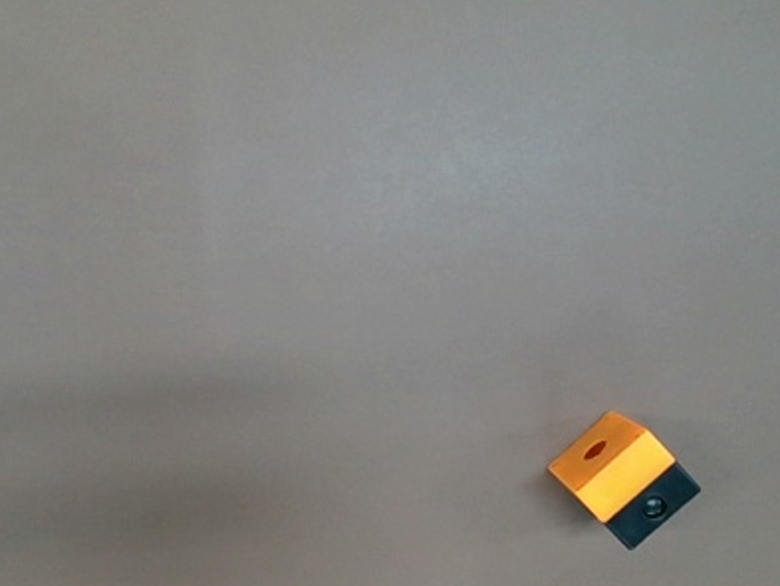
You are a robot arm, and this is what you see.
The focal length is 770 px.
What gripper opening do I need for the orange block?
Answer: 6.9 centimetres
